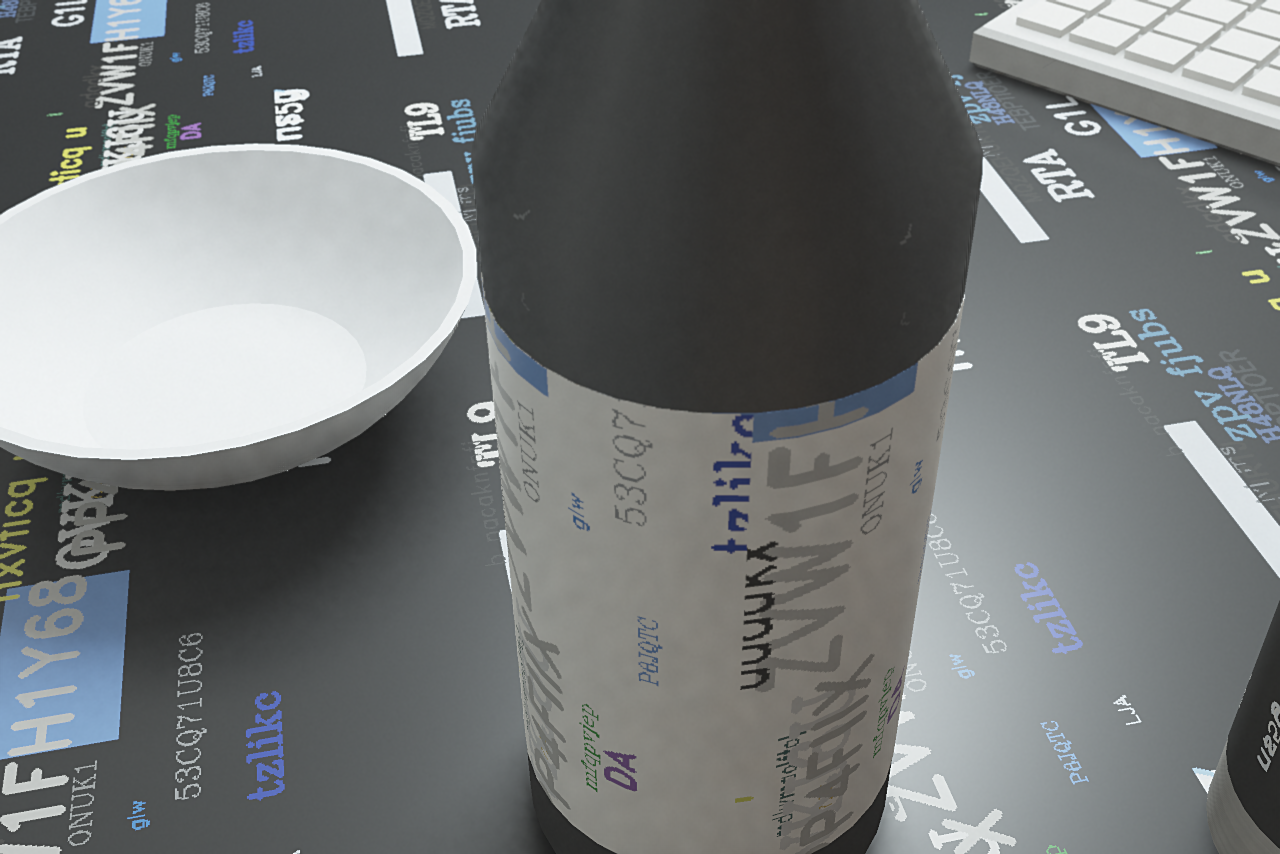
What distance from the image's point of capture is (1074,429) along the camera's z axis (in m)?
0.345

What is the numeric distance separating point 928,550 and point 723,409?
0.494 ft

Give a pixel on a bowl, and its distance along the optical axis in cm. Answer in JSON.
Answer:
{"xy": [220, 312], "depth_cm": 37.8}

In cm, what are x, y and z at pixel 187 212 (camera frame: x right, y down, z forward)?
(-11.7, -5.5, 38.3)

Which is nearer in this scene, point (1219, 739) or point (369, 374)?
point (1219, 739)

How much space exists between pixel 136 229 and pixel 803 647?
9.57 inches

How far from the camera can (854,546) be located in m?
0.197

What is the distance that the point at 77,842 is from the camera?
0.261 m

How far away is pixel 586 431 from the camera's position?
0.185 meters

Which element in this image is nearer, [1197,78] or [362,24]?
[1197,78]

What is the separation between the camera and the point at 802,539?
0.192m

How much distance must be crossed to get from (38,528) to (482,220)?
18.4 cm

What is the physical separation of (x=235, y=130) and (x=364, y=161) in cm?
10.4

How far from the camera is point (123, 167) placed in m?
0.376

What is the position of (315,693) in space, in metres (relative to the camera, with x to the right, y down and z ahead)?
(-0.063, 0.052, 0.287)

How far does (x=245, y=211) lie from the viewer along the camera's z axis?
15.15 inches

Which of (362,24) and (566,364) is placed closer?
(566,364)

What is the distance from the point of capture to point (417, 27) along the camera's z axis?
51.6 cm
